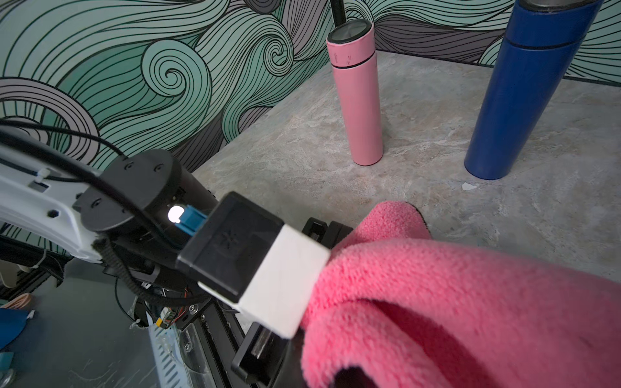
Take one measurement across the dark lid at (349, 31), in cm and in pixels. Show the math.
Real span ≈ 5.6 cm
Edge pixels: (329, 41), (369, 22)
Span in the image = sqrt((369 - 329)^2 + (41 - 22)^2) = 44 px
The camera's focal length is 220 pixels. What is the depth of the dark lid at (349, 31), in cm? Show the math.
Distance = focal length * real span / span in the image = 220 * 5.6 / 44 = 28.0 cm
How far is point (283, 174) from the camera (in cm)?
50.5
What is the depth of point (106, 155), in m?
0.520
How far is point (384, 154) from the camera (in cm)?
45.1
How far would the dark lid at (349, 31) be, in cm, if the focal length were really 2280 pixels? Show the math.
Distance = focal length * real span / span in the image = 2280 * 5.6 / 44 = 290.2 cm
